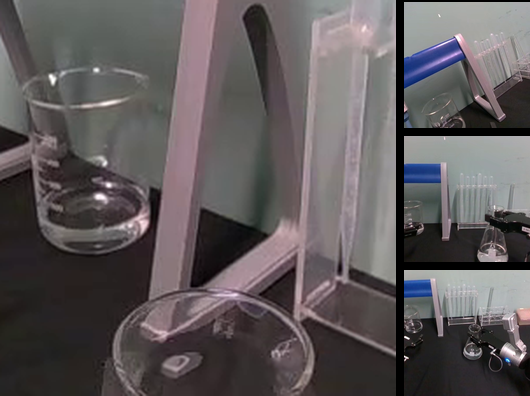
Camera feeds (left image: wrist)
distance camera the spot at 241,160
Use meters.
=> 0.528 m
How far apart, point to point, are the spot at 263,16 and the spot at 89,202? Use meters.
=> 0.193 m
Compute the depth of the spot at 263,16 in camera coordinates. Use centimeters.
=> 38.3 cm
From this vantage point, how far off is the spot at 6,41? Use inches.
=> 23.3 in
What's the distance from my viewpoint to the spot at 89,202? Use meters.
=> 0.497 m
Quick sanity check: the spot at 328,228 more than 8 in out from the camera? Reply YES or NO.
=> YES
